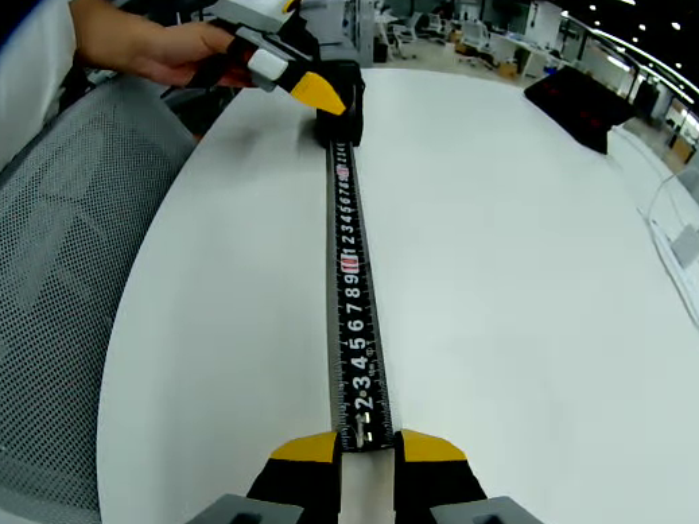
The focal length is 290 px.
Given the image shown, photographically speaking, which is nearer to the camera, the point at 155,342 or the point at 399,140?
the point at 155,342

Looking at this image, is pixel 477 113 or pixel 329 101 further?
pixel 477 113

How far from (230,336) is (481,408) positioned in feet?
0.467

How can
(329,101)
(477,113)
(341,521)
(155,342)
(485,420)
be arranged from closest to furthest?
(341,521)
(485,420)
(155,342)
(329,101)
(477,113)

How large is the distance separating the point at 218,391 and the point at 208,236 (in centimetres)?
11.7

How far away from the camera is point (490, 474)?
97mm

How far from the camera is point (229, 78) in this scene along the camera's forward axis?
0.807 ft

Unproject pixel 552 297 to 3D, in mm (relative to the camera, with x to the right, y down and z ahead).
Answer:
(136, 21, 155)

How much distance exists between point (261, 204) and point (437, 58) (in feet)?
13.443

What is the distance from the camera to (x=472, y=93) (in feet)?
1.315

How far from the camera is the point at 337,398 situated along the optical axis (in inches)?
4.90

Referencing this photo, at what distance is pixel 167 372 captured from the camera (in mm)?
135

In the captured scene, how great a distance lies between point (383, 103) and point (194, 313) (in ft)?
1.153

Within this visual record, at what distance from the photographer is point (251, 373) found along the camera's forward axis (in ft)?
0.446

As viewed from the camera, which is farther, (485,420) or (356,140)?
(356,140)

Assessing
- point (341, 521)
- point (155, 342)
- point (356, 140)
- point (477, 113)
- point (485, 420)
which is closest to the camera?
point (341, 521)

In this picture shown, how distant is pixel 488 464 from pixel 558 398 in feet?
0.190

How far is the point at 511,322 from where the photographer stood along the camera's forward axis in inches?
5.77

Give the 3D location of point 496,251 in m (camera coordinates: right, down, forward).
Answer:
(0.101, -0.009, 0.179)

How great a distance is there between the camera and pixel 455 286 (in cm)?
16.3

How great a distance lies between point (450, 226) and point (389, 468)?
0.519ft

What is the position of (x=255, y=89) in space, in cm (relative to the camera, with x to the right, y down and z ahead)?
(-18.7, -33.8, 46.0)

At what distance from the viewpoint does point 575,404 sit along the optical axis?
11.1cm
